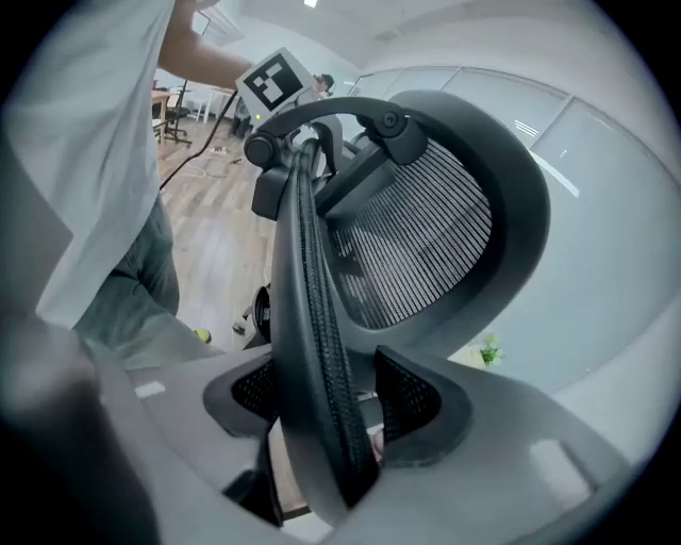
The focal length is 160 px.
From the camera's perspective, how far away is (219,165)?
1.562 metres

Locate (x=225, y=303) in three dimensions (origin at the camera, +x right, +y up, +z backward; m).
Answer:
(-0.707, -0.216, -0.868)

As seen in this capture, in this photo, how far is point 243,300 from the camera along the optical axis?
94.8 centimetres

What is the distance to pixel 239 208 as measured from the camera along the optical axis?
1373 mm

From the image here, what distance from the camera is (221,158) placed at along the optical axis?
166.7 centimetres

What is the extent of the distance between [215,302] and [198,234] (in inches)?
23.24

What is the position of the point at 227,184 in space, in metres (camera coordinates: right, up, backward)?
(-1.237, 0.934, -1.454)

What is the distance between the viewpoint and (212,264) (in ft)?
3.108

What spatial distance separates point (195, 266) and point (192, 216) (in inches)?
20.51

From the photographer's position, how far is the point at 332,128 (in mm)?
205

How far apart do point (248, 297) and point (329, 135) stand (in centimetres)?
104.1

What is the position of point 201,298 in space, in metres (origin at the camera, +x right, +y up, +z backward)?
(-0.834, -0.179, -0.797)

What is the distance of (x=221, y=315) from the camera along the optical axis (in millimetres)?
820

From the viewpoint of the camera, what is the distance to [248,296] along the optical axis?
981 millimetres

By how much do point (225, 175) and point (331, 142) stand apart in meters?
2.077

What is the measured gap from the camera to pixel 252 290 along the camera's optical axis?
3.362ft
